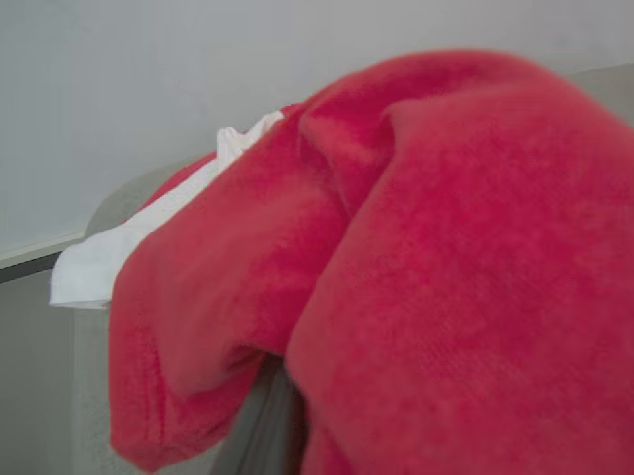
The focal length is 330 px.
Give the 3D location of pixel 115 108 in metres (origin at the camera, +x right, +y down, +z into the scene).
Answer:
(-0.276, -0.176, 0.461)

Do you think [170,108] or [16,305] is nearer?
[170,108]

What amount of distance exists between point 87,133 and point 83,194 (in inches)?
4.51

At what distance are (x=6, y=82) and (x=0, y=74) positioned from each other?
11 mm

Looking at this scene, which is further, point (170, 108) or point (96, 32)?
point (170, 108)

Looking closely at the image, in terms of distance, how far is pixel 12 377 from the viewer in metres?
0.540

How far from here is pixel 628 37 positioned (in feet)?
1.857

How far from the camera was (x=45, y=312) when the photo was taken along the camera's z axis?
2.010 feet

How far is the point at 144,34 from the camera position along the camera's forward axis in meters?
0.410

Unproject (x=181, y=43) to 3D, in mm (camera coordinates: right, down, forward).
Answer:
(-171, -245, 427)

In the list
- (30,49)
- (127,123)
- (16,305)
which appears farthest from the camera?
(16,305)

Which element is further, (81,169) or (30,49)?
(81,169)

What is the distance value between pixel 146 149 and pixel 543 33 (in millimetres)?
670

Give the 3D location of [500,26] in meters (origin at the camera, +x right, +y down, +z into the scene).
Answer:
(0.285, -0.331, 0.503)

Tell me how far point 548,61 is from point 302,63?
44.4 centimetres

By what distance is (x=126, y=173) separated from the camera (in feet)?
1.740

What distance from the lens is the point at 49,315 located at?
23.81 inches

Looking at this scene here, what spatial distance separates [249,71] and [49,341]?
0.573m

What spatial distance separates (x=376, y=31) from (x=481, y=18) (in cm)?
16.7

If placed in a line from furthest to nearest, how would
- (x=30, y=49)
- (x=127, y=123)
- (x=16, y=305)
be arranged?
1. (x=16, y=305)
2. (x=127, y=123)
3. (x=30, y=49)

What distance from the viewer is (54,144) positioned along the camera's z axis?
471 millimetres

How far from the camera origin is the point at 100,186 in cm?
53.7

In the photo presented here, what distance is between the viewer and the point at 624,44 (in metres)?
0.575
